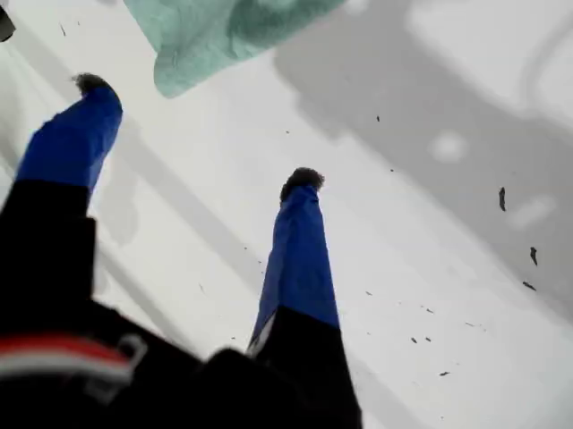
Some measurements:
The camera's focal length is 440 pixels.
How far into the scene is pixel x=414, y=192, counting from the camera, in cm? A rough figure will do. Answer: 23
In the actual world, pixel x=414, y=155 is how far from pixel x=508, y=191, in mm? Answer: 45
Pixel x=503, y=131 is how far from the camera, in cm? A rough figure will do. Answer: 19
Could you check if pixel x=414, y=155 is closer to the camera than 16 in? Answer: Yes.
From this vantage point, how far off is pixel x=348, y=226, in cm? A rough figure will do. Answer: 25
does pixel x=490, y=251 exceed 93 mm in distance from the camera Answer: Yes.
